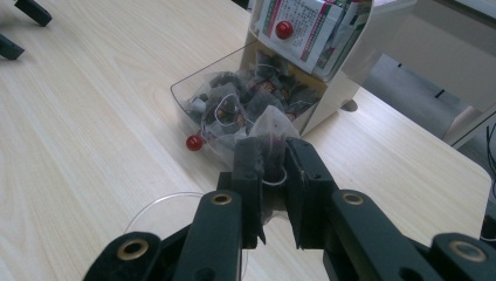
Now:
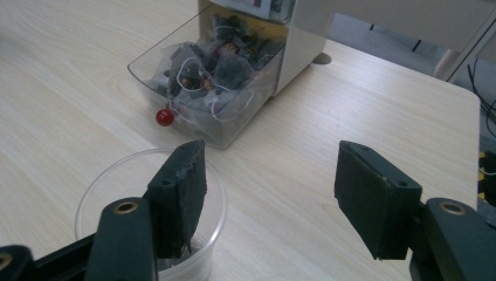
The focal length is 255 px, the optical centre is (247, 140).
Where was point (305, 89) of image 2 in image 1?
[327, 135]
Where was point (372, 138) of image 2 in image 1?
[381, 200]
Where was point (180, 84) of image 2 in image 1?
[215, 116]
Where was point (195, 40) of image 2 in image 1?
[236, 70]
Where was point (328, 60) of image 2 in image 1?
[354, 107]
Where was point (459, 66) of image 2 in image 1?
[477, 126]
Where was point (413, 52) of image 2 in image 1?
[436, 98]
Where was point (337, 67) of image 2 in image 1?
[361, 117]
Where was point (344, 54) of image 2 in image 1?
[370, 104]
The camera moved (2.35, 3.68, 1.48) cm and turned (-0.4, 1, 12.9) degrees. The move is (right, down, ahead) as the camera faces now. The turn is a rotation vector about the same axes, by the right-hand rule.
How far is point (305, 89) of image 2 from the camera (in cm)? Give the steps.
Match in image 1: (327, 135)
Lens distortion: small
With the camera's turn undone = (327, 135) rotated by (0.4, -1, -12.9) degrees = (319, 116)
Disparity in y = 116 − 89 = 27 px
Pixels from centre = 116 − 140 = -24 px
Depth = (focal length × move down − pixels from centre × move ahead) ÷ disparity = (255 × 3.68 − (-24) × 1.48) ÷ 27 = (938.4 − (-35.52)) ÷ 27 = 973.92 ÷ 27 = 36.1 cm
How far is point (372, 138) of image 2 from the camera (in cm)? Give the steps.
Match in image 1: (381, 200)
Lens distortion: small
With the camera's turn undone = (381, 200) rotated by (0.4, -1, -12.9) degrees = (385, 167)
Disparity in y = 167 − 138 = 29 px
Pixels from centre = 167 − 140 = 27 px
Depth = (focal length × move down − pixels from centre × move ahead) ÷ disparity = (255 × 3.68 − 27 × 1.48) ÷ 29 = (938.4 − 39.96) ÷ 29 = 898.44 ÷ 29 = 31.0 cm
